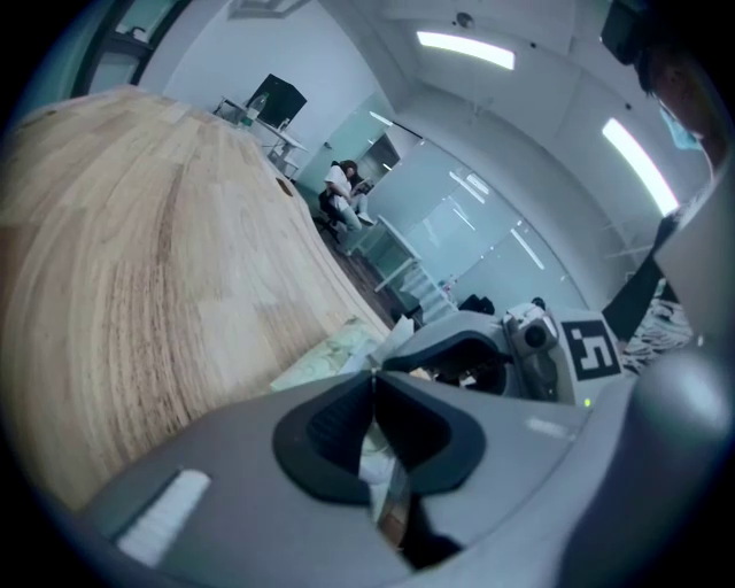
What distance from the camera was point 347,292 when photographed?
0.33 m

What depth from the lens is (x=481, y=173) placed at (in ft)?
7.33

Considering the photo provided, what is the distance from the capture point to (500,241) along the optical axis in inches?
85.61

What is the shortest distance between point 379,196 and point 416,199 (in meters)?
0.71

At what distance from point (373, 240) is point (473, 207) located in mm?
1738

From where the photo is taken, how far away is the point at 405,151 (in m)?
2.89

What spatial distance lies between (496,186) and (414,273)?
6.711 feet

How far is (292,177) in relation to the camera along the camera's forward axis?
265.6cm

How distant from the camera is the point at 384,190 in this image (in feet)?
9.86

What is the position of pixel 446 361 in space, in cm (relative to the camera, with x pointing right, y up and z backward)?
(6.8, -6.7, -13.8)

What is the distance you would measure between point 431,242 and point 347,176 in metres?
1.62

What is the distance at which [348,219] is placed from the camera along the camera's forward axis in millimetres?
2116

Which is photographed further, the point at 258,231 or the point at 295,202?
the point at 295,202

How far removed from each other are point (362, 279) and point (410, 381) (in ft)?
7.32

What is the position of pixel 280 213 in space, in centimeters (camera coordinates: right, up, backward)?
(-19.2, 15.7, -33.6)

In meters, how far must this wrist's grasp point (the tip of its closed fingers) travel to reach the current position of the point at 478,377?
0.10

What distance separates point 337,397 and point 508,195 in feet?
10.77

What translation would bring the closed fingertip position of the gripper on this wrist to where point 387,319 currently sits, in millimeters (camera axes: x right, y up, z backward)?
(211, -360, -1910)

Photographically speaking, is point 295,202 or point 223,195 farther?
point 295,202

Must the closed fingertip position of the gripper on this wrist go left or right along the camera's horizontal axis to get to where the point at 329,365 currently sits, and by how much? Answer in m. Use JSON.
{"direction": "left", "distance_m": 0.036}

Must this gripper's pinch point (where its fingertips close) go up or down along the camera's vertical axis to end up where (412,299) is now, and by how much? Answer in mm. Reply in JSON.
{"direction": "down", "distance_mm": 155}

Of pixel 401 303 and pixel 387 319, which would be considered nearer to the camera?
pixel 387 319

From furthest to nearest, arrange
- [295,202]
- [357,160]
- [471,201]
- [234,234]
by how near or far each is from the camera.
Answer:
[357,160], [471,201], [295,202], [234,234]

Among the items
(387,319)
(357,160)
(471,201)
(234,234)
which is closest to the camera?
(234,234)

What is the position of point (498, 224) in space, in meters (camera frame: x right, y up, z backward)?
(1.957, 0.915, -2.174)

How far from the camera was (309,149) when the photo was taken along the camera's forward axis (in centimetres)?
253.0

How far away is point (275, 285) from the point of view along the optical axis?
0.667 ft
